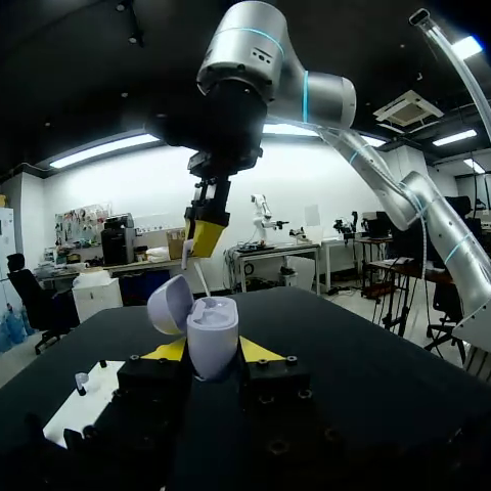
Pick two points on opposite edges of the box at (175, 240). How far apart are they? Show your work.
True span ~ 34.5 cm
Endpoints: (175, 229), (175, 259)
Span in the image = 259 - 229 = 30 px
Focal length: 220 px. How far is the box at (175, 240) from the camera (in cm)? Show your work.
Depth = focal length * true span / span in the image = 220 * 34.5 / 30 = 253.0 cm
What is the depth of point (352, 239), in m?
2.565
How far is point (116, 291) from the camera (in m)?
2.178
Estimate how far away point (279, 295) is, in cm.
62.5
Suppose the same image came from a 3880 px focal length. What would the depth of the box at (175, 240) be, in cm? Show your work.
Depth = focal length * true span / span in the image = 3880 * 34.5 / 30 = 4462.0 cm
